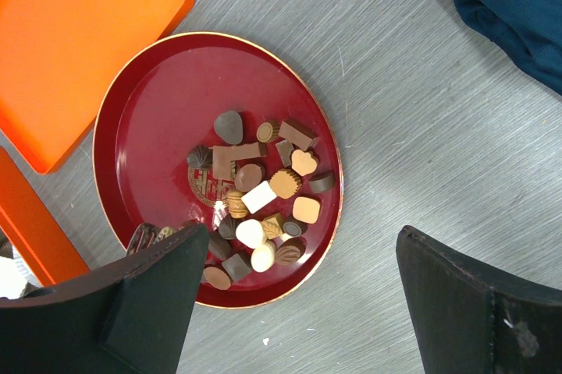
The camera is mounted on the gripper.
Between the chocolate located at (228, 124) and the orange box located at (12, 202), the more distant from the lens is the orange box.
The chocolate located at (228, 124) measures 3.0 cm across.
